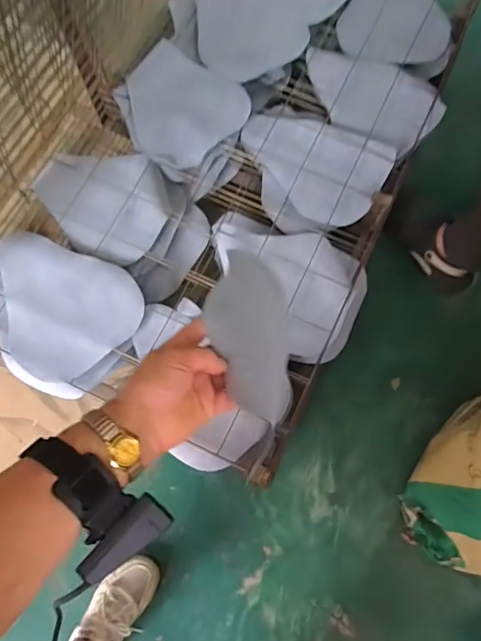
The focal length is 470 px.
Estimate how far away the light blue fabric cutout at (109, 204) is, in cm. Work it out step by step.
Opposite edges: (35, 194), (167, 194)
True size ~ 27.8 cm
Size in the image = 167 - 35 = 132 px
Distance = focal length * true size / size in the image = 470 * 27.8 / 132 = 99.0 cm
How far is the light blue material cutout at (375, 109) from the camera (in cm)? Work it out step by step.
Opposite edges: (306, 53), (439, 122)
True size ~ 33.3 cm
Size in the image = sqrt((439 - 306)**2 + (122 - 53)**2) = 150 px
Distance = focal length * true size / size in the image = 470 * 33.3 / 150 = 104.3 cm
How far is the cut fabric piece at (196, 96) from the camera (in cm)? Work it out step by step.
Opposite edges: (133, 71), (235, 133)
True size ~ 25.4 cm
Size in the image = sqrt((235 - 133)**2 + (133 - 71)**2) = 119 px
Distance = focal length * true size / size in the image = 470 * 25.4 / 119 = 100.3 cm
